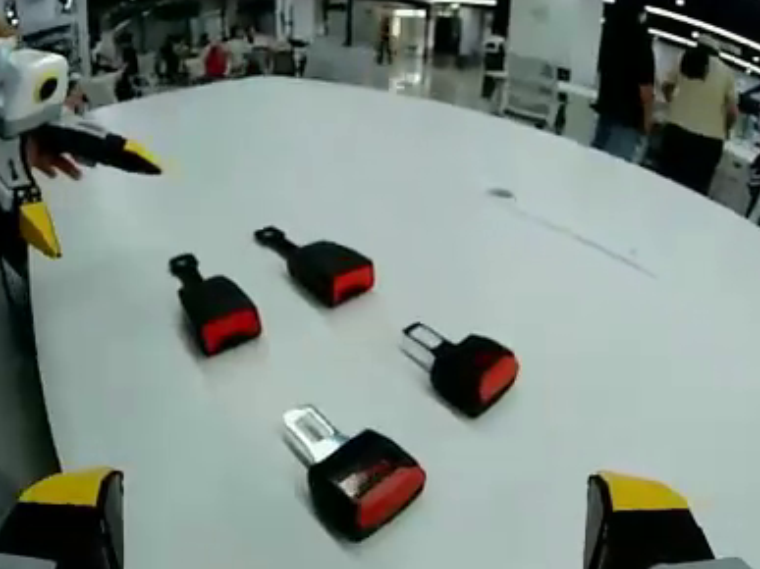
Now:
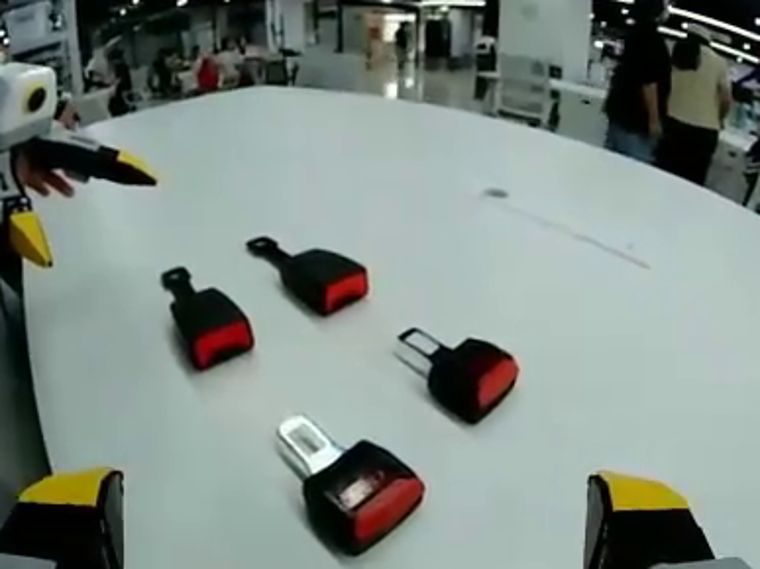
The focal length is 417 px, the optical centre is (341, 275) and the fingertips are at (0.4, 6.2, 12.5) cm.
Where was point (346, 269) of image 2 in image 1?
[353, 262]
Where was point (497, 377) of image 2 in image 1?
[498, 373]
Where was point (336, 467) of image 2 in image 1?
[341, 455]
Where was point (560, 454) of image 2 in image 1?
[559, 452]
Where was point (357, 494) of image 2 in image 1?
[361, 482]
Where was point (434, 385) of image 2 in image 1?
[437, 379]
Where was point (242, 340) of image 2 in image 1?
[250, 327]
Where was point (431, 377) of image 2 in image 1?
[433, 371]
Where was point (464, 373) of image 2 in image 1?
[467, 368]
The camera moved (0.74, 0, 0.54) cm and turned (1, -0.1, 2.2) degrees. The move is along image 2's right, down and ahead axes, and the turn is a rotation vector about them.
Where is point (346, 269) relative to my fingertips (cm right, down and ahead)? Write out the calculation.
Match in image 1: (353, 262)
Lens distortion: small
With the camera's turn undone = (353, 262) rotated by (-1, 0.1, -2.2) degrees = (353, 269)
Parallax in x = 353 - 346 = 7 px, too small to triangulate
Depth ≈ 35.3 cm
Right of the camera = (x - centre x) × depth / focal length = (346 - 341) × 35.3 / 417 = 0.4 cm
Down from the camera = (y - centre y) × depth / focal length = (269 - 275) × 35.3 / 417 = -0.5 cm
From the fingertips = (right, down, depth) - fingertips = (0.4, -0.5, 35.3) - (0.4, 6.2, 12.5) = (0.0, -6.7, 22.8) cm
Between the fingers? no
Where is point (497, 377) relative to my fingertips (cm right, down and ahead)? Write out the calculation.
Match in image 1: (498, 373)
Lens distortion: small
With the camera's turn undone = (498, 373) rotated by (-1, 0.1, -2.2) degrees = (503, 375)
Parallax in x = 503 - 497 = 6 px, too small to triangulate
Depth ≈ 25.0 cm
Right of the camera ≈ 10.1 cm
Down from the camera ≈ 6.6 cm
From the fingertips = (right, down, depth) - fingertips = (10.1, 6.6, 25.0) - (0.4, 6.2, 12.5) = (9.7, 0.4, 12.5) cm
Between the fingers? no
